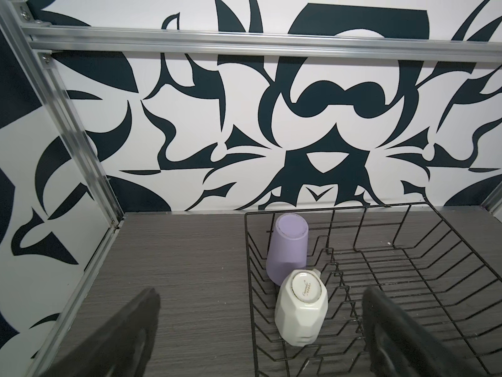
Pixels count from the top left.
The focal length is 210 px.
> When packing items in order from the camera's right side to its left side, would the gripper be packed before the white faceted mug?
No.
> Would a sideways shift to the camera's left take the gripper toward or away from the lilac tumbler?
Away from.
